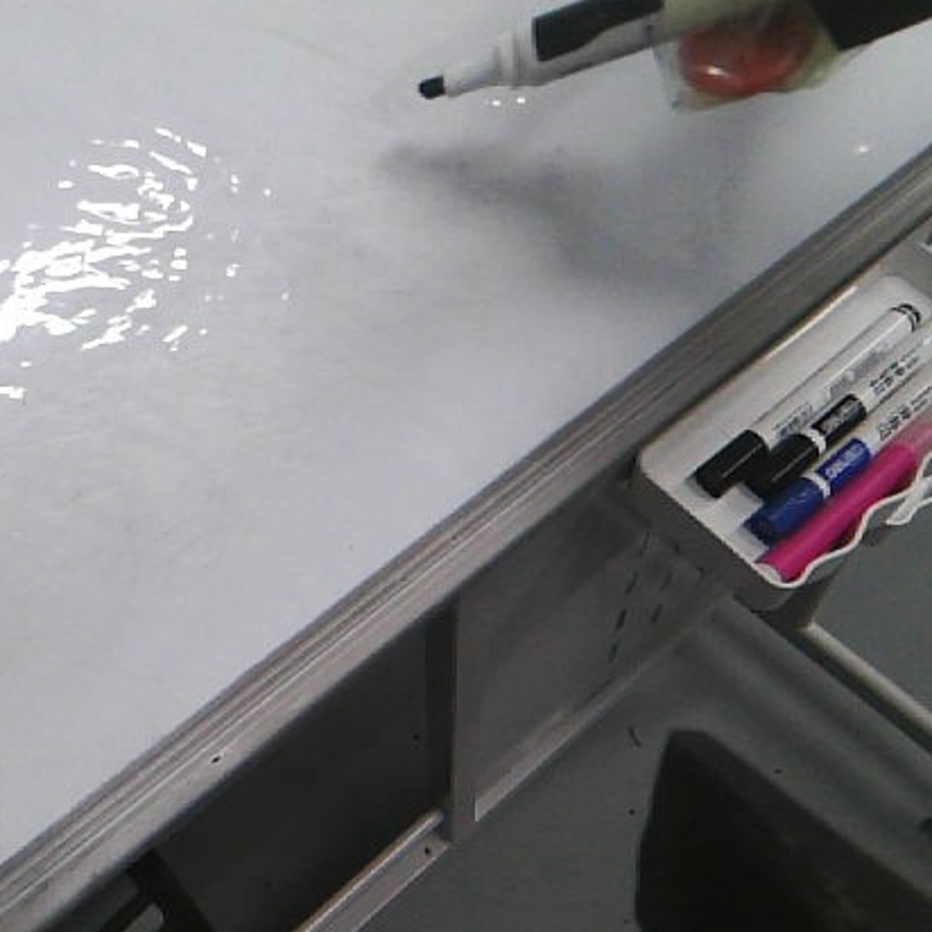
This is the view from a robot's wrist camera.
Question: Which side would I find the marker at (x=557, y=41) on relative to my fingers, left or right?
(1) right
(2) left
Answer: 1

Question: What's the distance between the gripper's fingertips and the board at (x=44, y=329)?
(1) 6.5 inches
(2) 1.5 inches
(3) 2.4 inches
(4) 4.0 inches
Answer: 1

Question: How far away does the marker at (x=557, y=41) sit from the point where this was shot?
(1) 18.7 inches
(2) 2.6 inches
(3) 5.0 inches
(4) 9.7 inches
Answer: 4

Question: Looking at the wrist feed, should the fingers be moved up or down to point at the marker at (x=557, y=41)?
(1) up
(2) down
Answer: 1

